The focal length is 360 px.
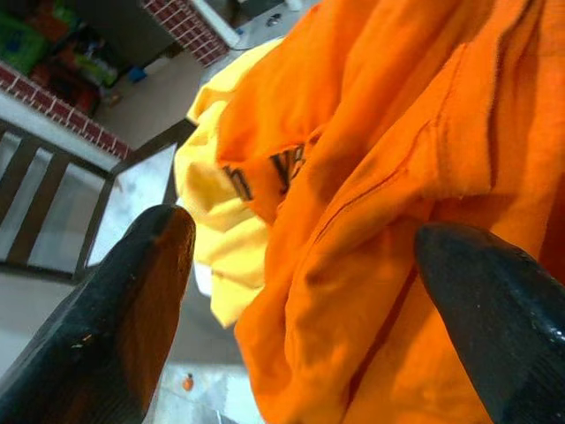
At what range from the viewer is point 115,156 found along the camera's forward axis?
1130mm

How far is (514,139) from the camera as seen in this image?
0.350ft

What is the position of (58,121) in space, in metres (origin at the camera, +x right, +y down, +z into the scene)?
(-0.655, -0.264, 1.029)

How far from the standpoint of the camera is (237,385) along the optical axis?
0.958 metres

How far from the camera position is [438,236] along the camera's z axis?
91 mm

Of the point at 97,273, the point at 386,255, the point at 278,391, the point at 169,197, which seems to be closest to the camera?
the point at 97,273

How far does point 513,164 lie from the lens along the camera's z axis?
0.106m

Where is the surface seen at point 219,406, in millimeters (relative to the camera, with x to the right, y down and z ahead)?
(-172, 532, 959)

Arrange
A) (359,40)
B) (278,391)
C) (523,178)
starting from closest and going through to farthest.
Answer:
(523,178) → (359,40) → (278,391)

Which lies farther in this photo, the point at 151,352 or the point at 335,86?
the point at 335,86

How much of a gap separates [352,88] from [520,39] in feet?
0.201

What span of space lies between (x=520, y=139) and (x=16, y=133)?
112.3 cm

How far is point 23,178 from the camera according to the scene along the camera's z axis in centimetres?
90.6

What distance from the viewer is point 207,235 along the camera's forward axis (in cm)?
29.2

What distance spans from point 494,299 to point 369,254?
0.062 metres

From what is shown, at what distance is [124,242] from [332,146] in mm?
100

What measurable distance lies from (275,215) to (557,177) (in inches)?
5.17

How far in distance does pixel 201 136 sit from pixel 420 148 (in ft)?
0.868

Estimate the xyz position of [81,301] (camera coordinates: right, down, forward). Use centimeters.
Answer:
(-3.5, 1.6, 6.1)

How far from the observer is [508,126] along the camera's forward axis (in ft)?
0.353

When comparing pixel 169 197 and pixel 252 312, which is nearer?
pixel 252 312

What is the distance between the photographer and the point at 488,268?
0.233ft

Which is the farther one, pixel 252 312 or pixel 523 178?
pixel 252 312
